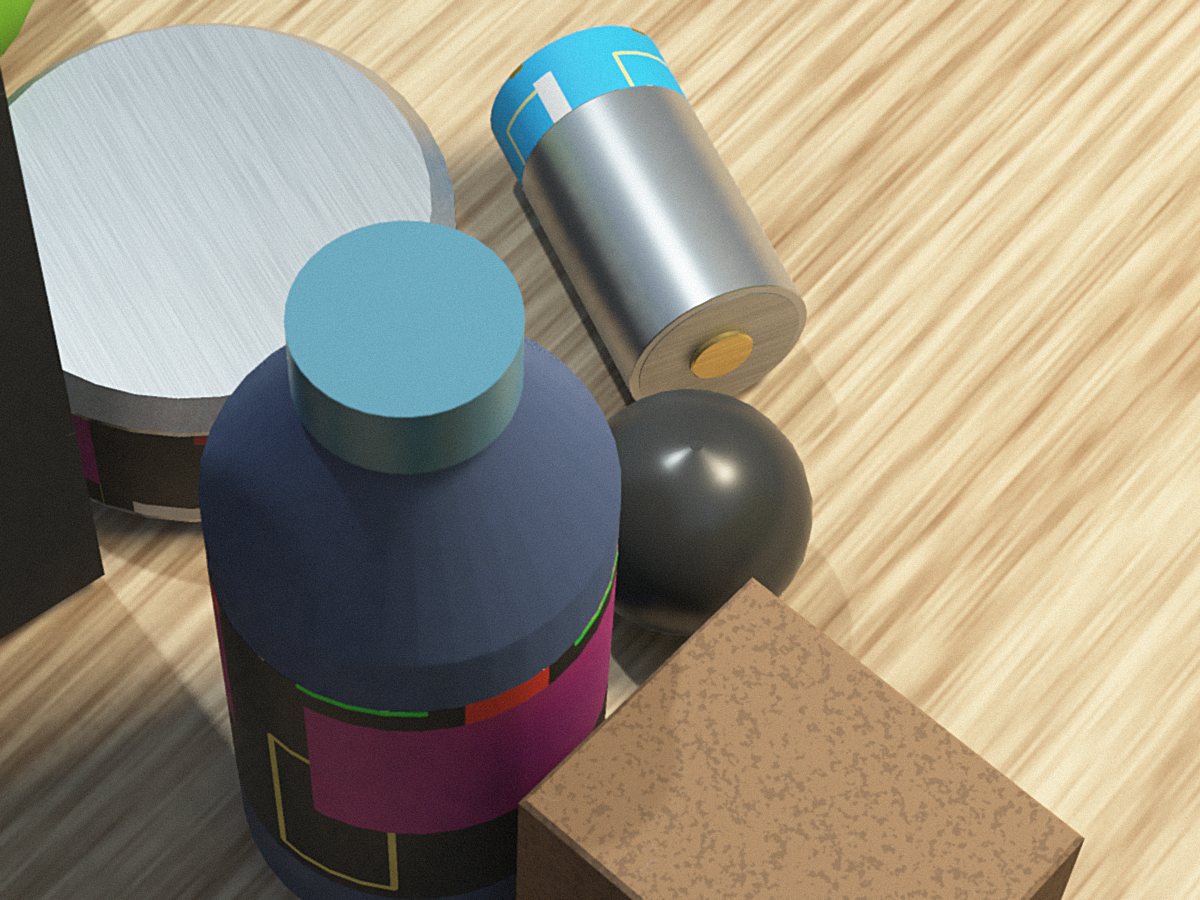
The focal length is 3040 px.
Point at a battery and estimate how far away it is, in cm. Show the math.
Location: (646, 215)
Edge pixels: (554, 41), (740, 391)
Span in the image = sqrt((740 - 554)^2 + (391 - 41)^2) = 396 px
Physical span ≈ 6.9 cm
Distance from the camera = focal length * physical span / span in the image = 3040 * 6.9 / 396 = 53.0 cm
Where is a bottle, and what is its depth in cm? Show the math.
Location: (407, 570)
Edge pixels: (206, 559), (616, 559)
Span in the image = 616 - 206 = 410 px
Physical span ≈ 5.5 cm
Distance from the camera = focal length * physical span / span in the image = 3040 * 5.5 / 410 = 40.8 cm
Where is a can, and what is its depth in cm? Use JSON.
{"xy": [197, 224], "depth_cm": 49.8}
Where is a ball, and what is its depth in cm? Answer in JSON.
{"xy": [703, 507], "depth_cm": 46.9}
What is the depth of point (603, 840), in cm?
41.4
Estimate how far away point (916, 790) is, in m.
0.42
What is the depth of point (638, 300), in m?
0.50
